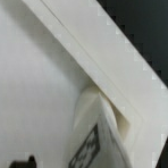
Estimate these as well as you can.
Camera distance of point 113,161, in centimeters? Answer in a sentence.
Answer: Along the camera's viewing axis, point 113,161 is 6.7cm out.
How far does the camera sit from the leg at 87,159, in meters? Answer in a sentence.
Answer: In camera coordinates, the leg at 87,159 has a depth of 0.083m.
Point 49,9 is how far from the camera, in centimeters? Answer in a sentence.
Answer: From the viewpoint of this photo, point 49,9 is 11.8cm away.
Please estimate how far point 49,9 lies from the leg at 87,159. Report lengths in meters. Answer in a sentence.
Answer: Taking depth into account, point 49,9 and the leg at 87,159 are 0.063m apart.
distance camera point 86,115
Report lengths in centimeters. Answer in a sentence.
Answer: Point 86,115 has a depth from the camera of 11.2cm.
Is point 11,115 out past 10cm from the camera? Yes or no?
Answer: yes
